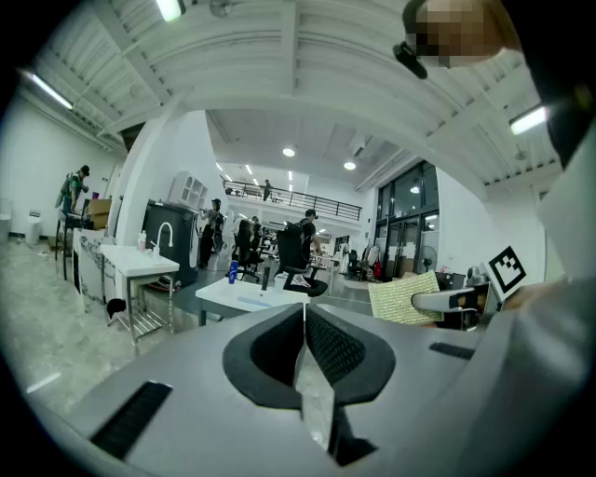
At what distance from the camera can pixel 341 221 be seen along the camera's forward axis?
6.627m

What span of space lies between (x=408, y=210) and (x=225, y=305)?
5602mm

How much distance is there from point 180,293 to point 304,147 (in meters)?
6.201

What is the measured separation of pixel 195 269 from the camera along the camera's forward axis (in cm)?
175.5

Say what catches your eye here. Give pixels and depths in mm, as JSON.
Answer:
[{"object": "scrubber", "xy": [402, 299], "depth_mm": 215}]

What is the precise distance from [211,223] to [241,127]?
14.366 feet

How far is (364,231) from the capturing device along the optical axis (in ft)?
20.579

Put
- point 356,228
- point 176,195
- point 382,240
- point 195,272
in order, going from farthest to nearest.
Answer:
point 356,228 → point 382,240 → point 176,195 → point 195,272

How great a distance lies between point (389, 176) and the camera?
495.2cm

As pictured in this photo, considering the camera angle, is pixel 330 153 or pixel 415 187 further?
pixel 330 153

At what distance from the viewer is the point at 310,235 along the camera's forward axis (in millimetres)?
2457

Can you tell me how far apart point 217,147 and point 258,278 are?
630.8 cm

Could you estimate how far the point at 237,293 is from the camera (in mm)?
881

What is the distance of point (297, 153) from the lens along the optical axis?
5.686 metres

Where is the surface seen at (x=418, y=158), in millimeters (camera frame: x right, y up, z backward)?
(3915, 2605, -3529)

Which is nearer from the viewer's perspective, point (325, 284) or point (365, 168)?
point (325, 284)

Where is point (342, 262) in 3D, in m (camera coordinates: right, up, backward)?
(1.677, -1.055, -5.601)

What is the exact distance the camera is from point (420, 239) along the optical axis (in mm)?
3500
